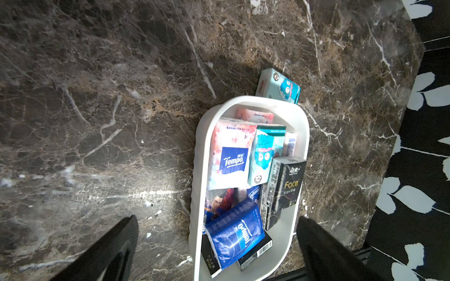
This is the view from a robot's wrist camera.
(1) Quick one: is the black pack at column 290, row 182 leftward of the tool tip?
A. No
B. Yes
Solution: A. No
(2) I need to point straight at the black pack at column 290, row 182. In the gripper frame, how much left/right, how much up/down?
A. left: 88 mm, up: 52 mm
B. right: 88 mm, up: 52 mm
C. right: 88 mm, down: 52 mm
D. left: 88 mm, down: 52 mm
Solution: C. right: 88 mm, down: 52 mm
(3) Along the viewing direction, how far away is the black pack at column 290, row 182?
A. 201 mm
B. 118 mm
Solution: A. 201 mm
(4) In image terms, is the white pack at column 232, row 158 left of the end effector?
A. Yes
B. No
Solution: B. No
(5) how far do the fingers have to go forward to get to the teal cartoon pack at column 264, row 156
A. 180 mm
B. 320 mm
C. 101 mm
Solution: C. 101 mm
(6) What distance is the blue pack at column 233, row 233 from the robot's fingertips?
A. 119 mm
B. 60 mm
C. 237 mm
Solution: A. 119 mm
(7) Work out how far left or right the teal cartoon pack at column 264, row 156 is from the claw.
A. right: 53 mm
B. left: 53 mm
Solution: A. right: 53 mm
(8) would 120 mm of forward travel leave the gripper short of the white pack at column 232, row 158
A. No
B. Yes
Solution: A. No
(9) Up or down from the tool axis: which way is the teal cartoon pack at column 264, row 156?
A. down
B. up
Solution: A. down
